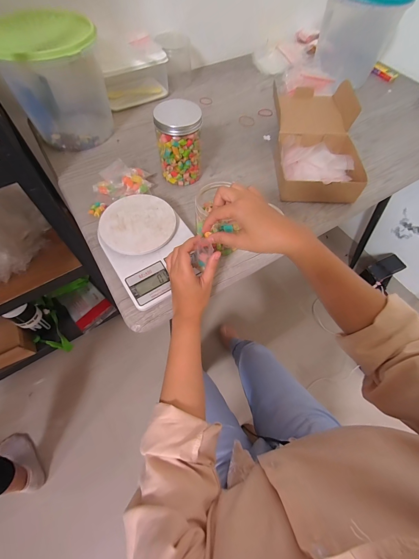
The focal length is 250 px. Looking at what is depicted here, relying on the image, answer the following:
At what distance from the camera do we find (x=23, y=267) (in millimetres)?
743

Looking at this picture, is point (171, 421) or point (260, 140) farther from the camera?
point (260, 140)

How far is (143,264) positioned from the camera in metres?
0.429

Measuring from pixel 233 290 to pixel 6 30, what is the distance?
3.391 feet

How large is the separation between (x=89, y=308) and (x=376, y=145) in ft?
3.747

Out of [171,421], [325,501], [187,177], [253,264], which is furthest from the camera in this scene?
[187,177]

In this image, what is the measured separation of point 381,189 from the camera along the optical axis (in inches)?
22.82

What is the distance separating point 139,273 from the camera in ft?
1.383

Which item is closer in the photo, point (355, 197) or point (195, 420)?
point (195, 420)

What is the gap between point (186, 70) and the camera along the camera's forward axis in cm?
74.9

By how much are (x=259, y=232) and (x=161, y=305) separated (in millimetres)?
204

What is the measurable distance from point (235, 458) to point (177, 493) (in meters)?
0.233

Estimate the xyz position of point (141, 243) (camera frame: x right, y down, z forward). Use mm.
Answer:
(-116, -62, 433)

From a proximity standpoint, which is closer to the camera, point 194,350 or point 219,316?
point 194,350

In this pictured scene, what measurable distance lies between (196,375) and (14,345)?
0.891 metres

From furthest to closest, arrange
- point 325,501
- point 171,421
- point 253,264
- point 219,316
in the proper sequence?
point 219,316 > point 253,264 > point 171,421 > point 325,501

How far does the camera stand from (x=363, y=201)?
53.6 centimetres

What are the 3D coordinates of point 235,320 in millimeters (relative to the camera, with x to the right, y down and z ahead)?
(129, 199, 1235)

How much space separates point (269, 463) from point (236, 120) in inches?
29.32

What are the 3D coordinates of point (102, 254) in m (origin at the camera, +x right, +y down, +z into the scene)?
(-0.190, -0.045, 0.449)

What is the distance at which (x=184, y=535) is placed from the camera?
0.218 meters

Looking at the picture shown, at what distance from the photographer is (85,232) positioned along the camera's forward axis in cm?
49.6

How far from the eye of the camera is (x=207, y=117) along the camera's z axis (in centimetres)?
69.0
